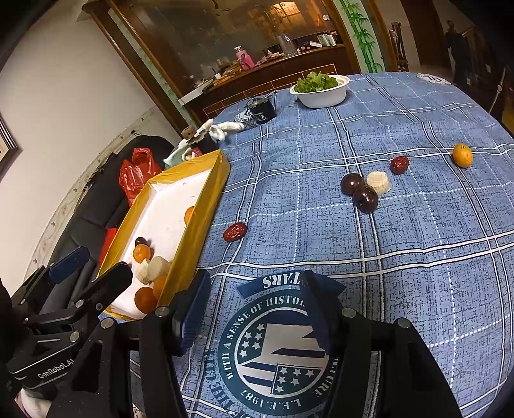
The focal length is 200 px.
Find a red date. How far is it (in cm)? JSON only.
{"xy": [236, 231], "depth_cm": 23.8}
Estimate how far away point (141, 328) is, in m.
0.062
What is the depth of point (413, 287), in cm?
11.7
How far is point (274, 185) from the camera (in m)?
0.272
